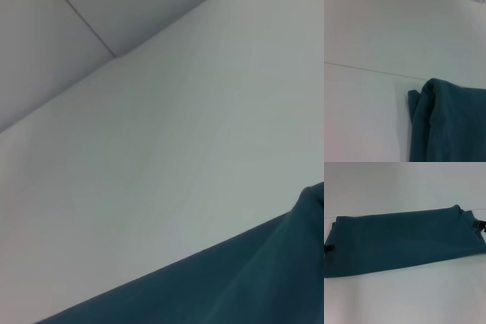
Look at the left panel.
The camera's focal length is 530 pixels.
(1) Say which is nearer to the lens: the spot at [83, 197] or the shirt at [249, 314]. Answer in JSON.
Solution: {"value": "shirt at [249, 314]"}
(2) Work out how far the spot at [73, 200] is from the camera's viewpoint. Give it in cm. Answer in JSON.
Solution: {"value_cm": 68.9}
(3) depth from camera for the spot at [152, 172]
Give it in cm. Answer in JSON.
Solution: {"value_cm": 59.4}
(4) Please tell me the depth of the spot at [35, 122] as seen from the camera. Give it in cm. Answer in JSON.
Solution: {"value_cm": 109.4}
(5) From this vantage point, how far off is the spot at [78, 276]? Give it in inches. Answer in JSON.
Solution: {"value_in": 21.5}
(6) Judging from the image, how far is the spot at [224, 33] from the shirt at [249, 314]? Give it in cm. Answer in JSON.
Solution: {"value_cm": 50.4}
